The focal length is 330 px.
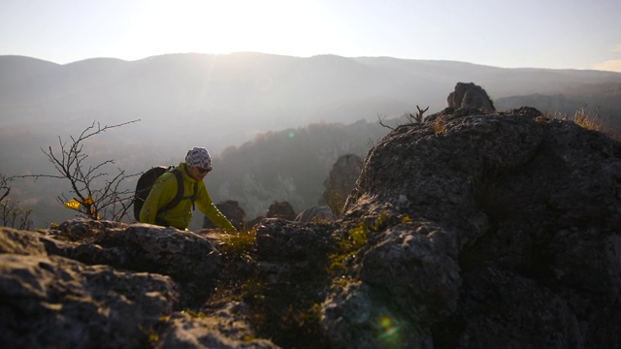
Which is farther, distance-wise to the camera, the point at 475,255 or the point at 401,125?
the point at 401,125

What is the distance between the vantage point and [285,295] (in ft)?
11.9

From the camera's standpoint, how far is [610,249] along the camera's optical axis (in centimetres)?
424

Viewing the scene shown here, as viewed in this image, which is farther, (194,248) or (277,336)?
(194,248)

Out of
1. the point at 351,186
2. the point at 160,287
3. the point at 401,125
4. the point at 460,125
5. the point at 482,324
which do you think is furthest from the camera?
the point at 351,186

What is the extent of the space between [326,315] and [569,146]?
15.2 feet

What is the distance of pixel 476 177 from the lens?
4.91 metres

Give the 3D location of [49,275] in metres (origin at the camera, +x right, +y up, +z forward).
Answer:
(-2.00, -0.77, 2.50)

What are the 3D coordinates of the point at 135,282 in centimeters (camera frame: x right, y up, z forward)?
(-156, -97, 292)

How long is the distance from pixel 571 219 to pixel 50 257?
5970 millimetres

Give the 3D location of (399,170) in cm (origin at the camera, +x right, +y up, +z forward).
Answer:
(140, 7, 514)

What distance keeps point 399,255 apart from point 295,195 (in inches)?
2552

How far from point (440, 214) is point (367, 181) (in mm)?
1533

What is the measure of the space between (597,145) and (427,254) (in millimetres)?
3790

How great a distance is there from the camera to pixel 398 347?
2.96m

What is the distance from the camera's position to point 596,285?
4070 mm

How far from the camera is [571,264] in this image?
13.7 feet

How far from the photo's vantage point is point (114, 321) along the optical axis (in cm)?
248

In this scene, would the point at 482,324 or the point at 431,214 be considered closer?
the point at 482,324

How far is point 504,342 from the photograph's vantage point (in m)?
3.49

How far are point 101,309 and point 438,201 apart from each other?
3.92 m

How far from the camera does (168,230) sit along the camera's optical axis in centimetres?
407

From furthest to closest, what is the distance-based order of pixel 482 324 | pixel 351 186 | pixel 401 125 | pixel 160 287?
pixel 351 186, pixel 401 125, pixel 482 324, pixel 160 287
